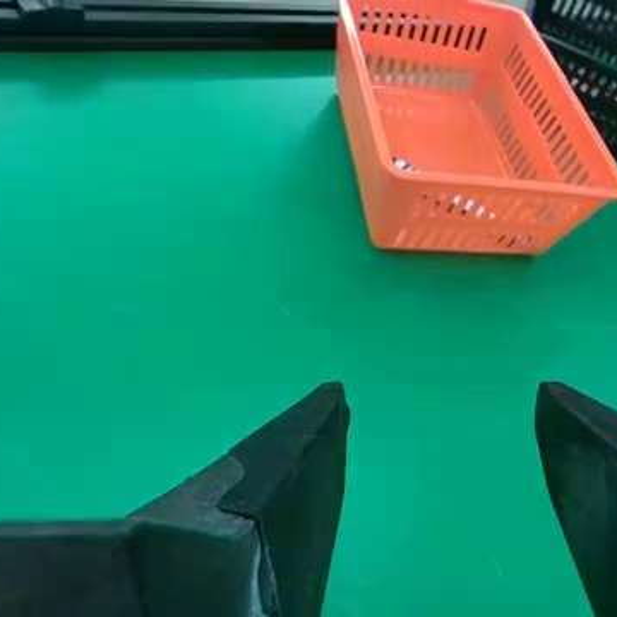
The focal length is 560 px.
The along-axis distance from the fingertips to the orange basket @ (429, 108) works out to 255 millimeters.
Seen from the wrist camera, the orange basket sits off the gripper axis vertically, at 57 millimeters up.
